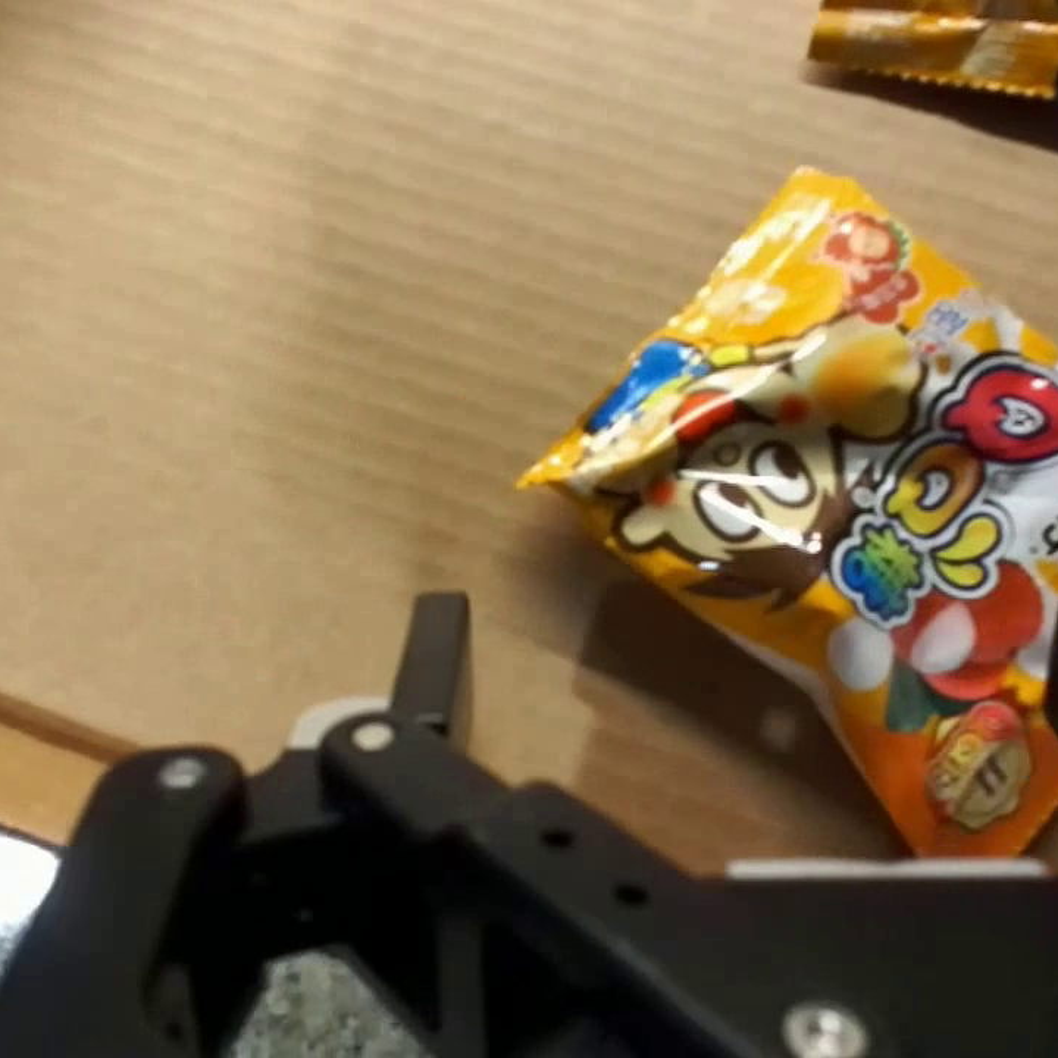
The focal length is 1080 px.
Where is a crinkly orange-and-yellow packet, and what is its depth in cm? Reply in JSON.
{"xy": [897, 484], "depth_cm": 18.1}
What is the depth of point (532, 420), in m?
0.210
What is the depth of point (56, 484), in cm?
21.1
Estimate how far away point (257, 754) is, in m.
0.199
